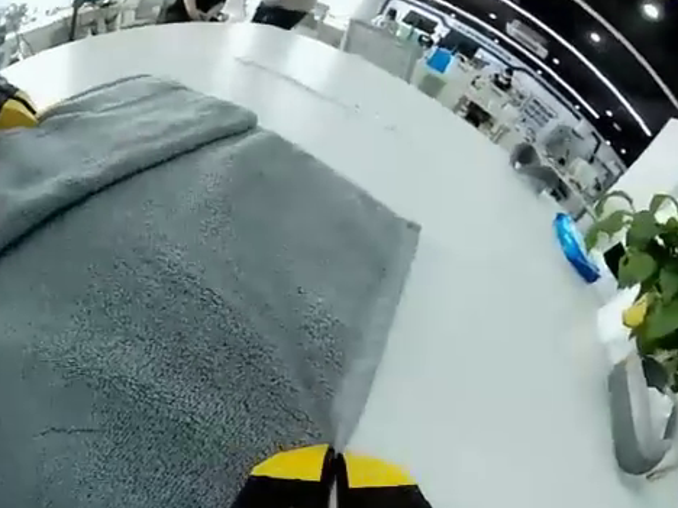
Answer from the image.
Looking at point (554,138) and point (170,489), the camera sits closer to point (170,489).
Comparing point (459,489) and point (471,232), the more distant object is point (471,232).
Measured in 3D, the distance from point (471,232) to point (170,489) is 318 mm.
